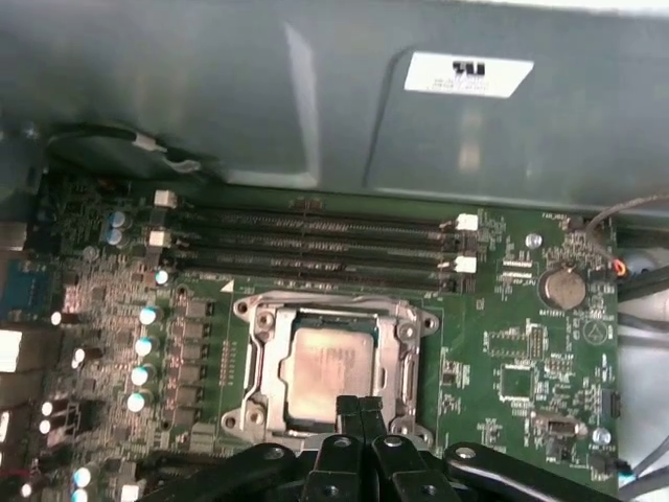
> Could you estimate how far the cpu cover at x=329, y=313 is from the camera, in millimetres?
It's roughly 203 millimetres from the lens.
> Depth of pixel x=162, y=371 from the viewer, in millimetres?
205 millimetres, roughly.
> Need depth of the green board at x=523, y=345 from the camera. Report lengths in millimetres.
Roughly 207 millimetres from the viewpoint.
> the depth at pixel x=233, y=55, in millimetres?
It's roughly 114 millimetres from the lens.
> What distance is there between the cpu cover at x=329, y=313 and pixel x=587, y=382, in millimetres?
Somewhere around 133 millimetres.
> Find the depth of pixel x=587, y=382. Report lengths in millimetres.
Roughly 205 millimetres from the viewpoint.
